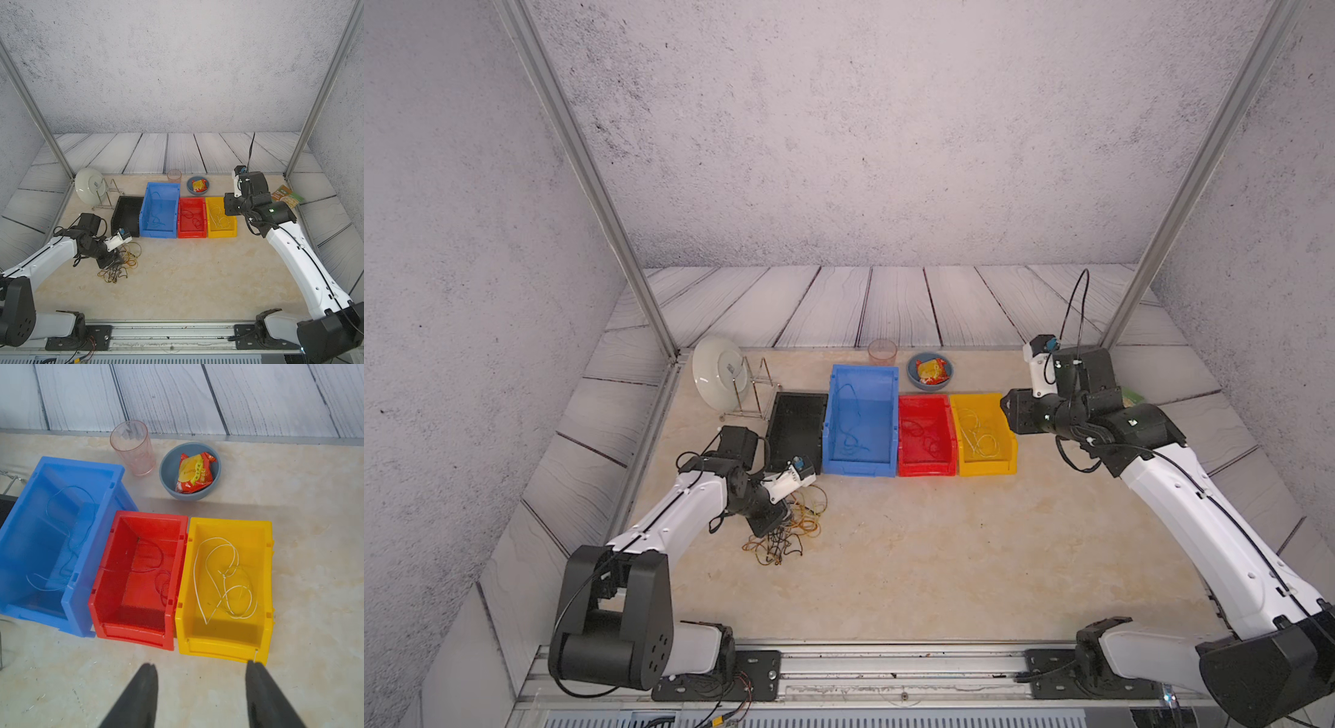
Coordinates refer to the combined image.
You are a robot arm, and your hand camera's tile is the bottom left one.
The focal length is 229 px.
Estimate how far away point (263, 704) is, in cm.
6.9
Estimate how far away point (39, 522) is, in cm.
37.9
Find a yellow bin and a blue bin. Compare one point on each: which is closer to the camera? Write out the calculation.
Yellow bin: pixel (219, 648), depth ~ 30.9 cm
Blue bin: pixel (34, 612), depth ~ 34.3 cm
Depths: 30.9 < 34.3
Closer to the camera: yellow bin
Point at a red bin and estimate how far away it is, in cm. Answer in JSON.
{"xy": [134, 634], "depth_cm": 32.8}
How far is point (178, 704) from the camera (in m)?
0.326
